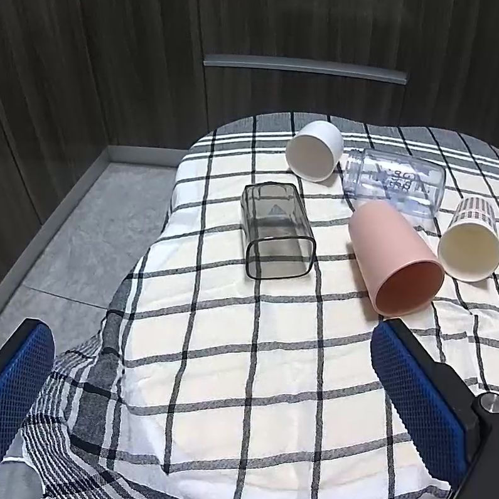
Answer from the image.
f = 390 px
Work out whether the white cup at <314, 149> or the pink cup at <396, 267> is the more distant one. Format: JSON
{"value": "white cup"}

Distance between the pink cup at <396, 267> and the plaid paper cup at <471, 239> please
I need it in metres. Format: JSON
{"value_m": 0.12}

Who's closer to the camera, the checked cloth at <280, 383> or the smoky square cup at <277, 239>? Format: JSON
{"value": "checked cloth"}

